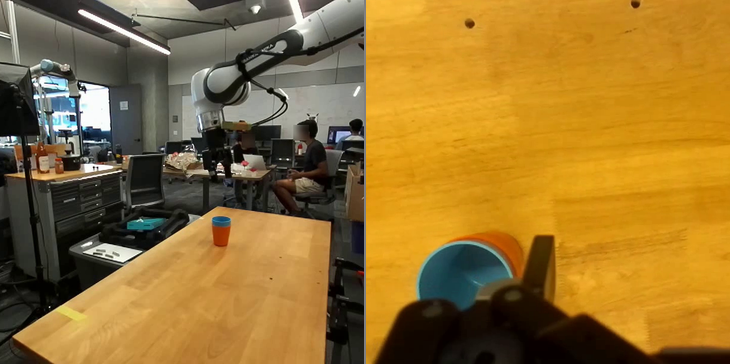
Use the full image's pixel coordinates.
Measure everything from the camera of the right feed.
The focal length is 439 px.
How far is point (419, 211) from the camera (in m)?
0.448
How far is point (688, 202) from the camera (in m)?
0.441
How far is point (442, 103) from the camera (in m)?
0.435
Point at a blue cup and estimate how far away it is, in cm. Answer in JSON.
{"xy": [461, 272], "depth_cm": 43.4}
